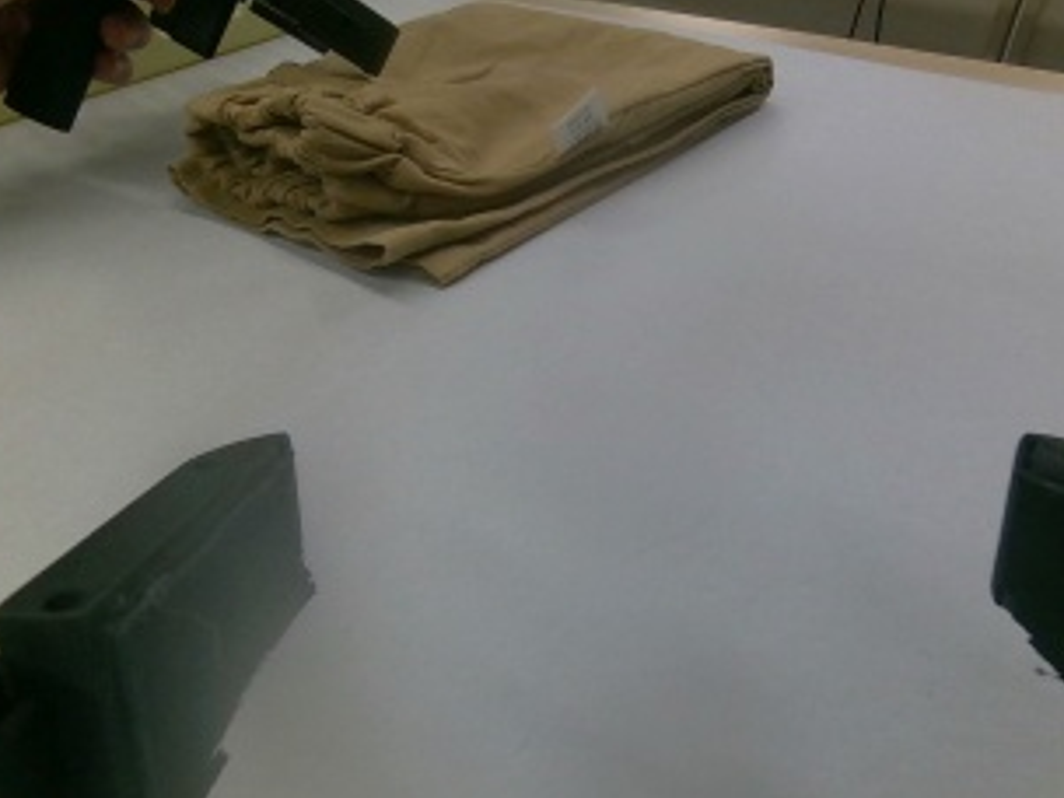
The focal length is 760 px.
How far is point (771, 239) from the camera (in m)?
0.264
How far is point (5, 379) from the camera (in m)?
0.221
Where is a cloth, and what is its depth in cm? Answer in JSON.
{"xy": [484, 127], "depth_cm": 28.5}
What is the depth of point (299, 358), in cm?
22.4
